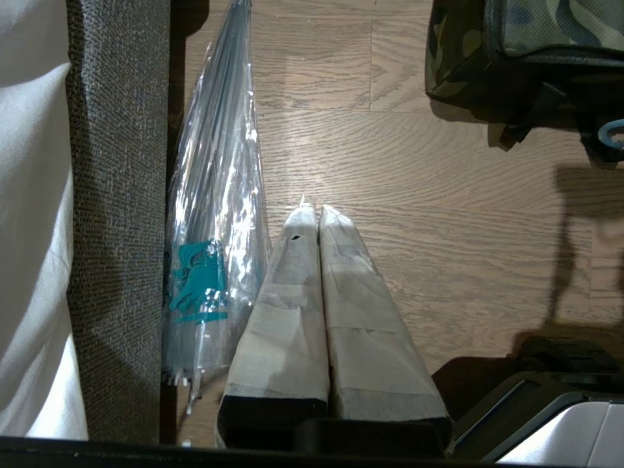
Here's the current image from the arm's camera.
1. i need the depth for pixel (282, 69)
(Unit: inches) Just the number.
23.5
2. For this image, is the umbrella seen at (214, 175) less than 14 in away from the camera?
Nope.
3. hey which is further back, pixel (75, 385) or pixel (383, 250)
pixel (383, 250)
